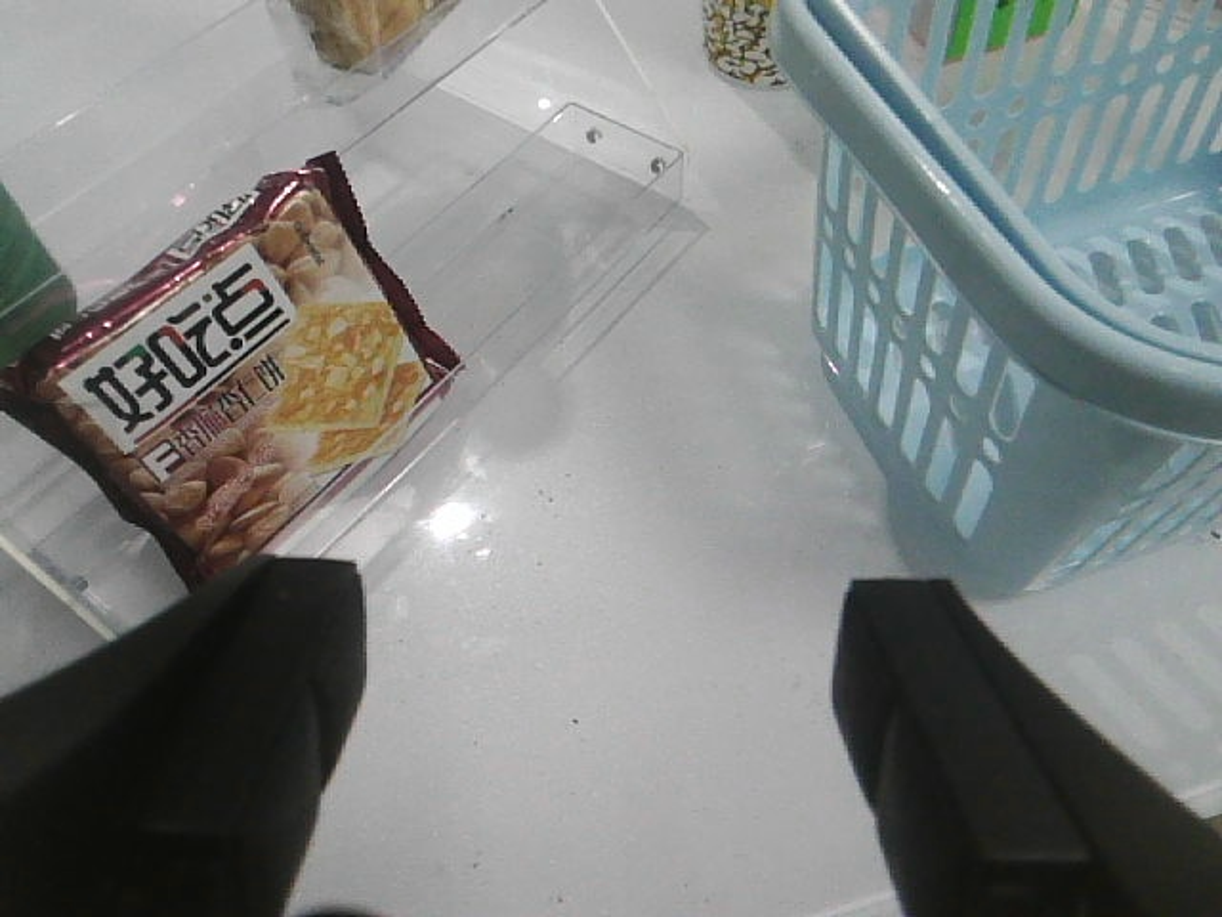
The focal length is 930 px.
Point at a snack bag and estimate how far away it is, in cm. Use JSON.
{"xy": [264, 358], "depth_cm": 35.6}
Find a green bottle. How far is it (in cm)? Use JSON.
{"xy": [35, 291], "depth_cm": 32.7}
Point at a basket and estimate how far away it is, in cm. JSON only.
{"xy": [1020, 228], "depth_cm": 24.0}
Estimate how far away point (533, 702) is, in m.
0.366
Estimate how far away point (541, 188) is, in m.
0.536
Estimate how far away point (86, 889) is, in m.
0.069
